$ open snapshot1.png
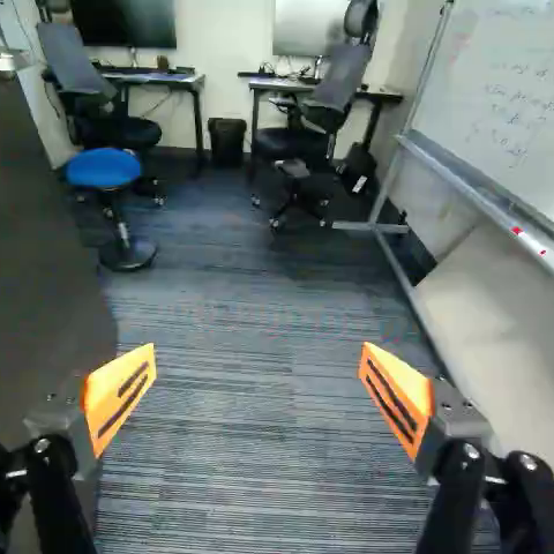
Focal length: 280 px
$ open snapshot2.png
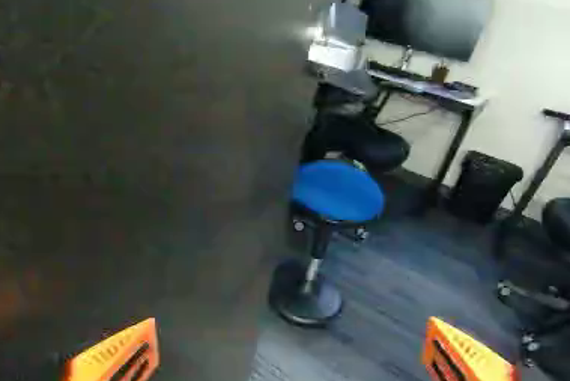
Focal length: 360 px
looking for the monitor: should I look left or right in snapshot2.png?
right
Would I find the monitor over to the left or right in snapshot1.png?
left
